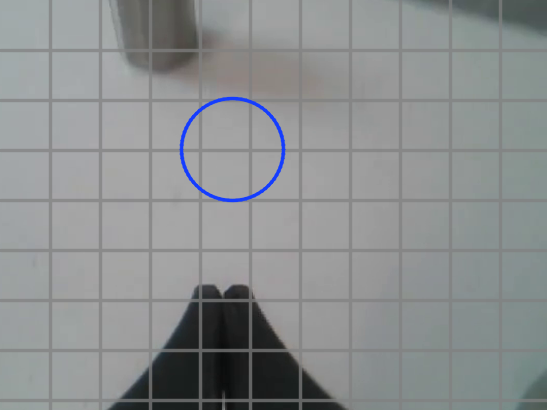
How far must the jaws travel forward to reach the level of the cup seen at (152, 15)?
Approximately 31.5 centimetres
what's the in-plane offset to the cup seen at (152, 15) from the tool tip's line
5.0 centimetres left and 5.8 centimetres up
